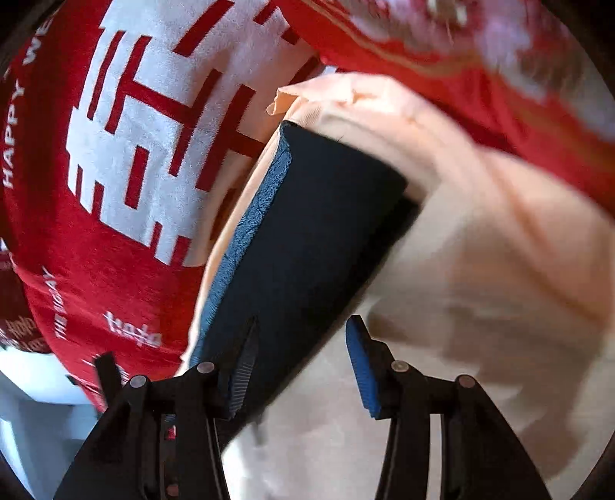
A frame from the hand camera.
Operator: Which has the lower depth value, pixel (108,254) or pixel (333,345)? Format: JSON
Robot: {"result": "pixel (333,345)"}
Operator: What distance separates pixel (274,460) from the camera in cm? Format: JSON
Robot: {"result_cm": 19.4}
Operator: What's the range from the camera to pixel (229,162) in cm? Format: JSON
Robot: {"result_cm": 23.8}
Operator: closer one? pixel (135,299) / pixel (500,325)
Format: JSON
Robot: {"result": "pixel (500,325)"}
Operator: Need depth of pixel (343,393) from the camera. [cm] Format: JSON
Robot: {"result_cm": 14.5}
